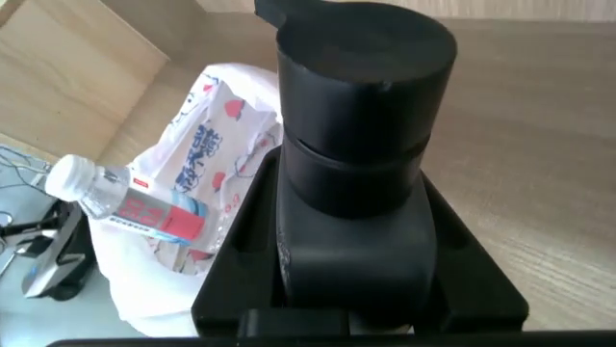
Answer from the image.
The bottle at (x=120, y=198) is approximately two inches in width.
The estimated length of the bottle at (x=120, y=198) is seven inches.
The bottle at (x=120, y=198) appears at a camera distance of twelve inches.
